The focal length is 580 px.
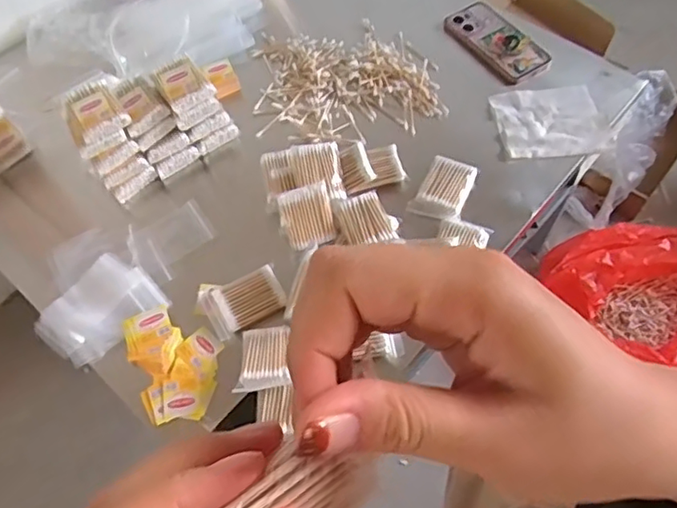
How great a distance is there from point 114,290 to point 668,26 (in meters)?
1.40

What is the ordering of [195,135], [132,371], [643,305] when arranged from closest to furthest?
[132,371], [195,135], [643,305]

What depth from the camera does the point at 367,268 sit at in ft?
0.55

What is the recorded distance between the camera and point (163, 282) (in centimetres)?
69.2

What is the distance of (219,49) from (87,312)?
43.0 centimetres

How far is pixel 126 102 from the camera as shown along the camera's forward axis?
0.71m

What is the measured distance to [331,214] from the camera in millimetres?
685

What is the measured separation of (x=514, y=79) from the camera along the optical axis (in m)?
0.82

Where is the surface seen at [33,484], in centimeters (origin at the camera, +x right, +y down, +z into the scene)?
(-59.2, 44.7, 113.2)

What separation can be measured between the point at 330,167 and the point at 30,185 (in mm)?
436

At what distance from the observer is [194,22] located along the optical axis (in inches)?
33.07

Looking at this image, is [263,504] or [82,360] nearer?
[263,504]

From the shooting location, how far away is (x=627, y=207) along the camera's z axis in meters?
1.19

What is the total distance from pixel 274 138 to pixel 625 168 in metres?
0.70

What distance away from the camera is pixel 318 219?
0.69 m

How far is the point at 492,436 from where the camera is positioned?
0.529ft

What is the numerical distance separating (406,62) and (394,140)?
128 millimetres

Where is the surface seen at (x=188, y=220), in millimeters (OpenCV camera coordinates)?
(-186, -41, 723)

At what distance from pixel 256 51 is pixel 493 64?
345mm

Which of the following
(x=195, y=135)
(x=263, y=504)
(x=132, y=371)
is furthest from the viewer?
(x=195, y=135)

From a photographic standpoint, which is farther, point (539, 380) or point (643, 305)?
point (643, 305)

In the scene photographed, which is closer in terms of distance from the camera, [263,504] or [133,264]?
[263,504]

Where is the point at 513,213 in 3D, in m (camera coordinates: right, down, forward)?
(0.219, -0.051, 0.732)
